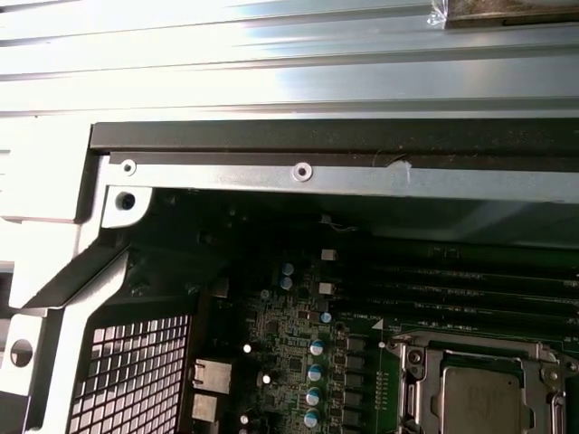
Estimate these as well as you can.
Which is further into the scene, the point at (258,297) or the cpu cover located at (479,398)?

The point at (258,297) is more distant.

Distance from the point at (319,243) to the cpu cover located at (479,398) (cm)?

I'd say 11.5 centimeters.

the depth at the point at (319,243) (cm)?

21.6 centimeters or so.

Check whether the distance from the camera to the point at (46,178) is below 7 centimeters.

Nope

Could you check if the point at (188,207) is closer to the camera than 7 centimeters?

Nope

